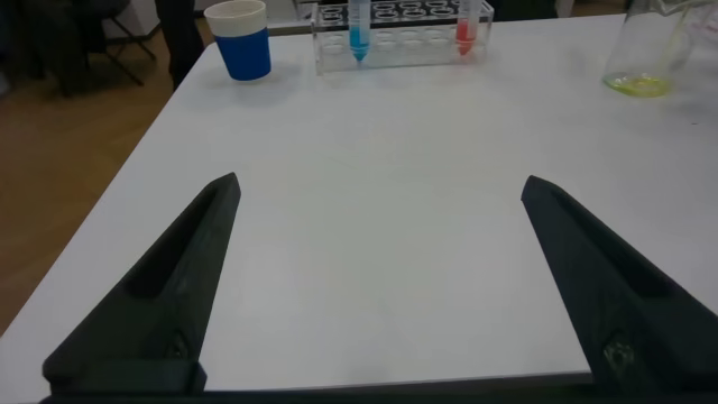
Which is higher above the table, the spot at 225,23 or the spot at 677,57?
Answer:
It's the spot at 225,23.
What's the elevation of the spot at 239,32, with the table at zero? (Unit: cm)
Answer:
It's 7.2 centimetres up.
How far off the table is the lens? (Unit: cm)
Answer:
The camera is at 22.3 centimetres.
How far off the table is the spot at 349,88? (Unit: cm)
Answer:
Its height is 0.0 centimetres.
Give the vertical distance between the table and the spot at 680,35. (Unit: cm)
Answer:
Its height is 7.1 centimetres.
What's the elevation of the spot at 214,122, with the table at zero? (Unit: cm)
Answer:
Its height is 0.0 centimetres.
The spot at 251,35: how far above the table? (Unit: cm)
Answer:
It's 6.6 centimetres up.
